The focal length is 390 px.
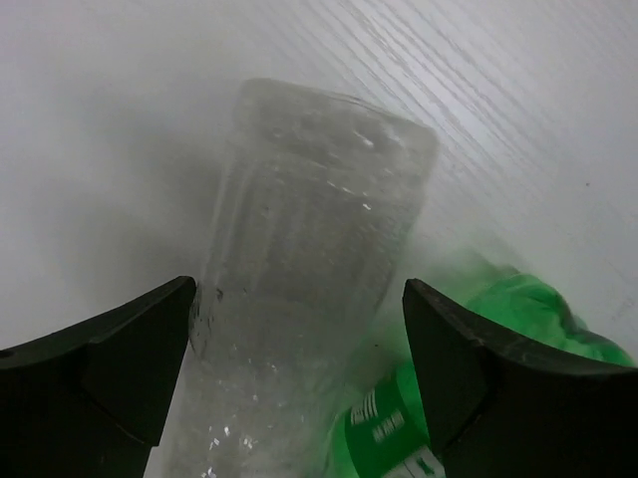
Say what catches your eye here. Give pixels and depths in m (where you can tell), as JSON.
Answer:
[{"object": "clear bottle", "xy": [298, 259]}, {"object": "green bottle", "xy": [526, 307], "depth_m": 0.142}]

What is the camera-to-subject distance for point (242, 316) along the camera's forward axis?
0.575ft

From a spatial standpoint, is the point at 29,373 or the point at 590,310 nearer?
the point at 29,373

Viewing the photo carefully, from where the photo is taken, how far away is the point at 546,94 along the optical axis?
0.475 ft

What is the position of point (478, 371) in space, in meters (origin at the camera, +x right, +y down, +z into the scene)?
(0.035, 0.027, 0.080)

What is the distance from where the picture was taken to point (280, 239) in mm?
163

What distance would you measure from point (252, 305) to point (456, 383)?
10.0cm

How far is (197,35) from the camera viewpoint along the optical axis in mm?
143

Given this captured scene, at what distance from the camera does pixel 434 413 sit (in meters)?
0.11

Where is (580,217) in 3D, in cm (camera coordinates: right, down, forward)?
(11.1, -1.0, 15.9)

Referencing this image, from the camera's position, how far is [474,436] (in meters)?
0.08

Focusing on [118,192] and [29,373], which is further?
[118,192]

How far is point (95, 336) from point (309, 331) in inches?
4.04

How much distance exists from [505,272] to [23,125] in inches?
8.25

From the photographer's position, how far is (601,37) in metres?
0.14

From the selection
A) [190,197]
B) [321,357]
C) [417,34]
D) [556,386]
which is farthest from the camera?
[321,357]

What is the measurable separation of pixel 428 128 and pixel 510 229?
0.06 meters

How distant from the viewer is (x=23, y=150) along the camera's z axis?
159 millimetres
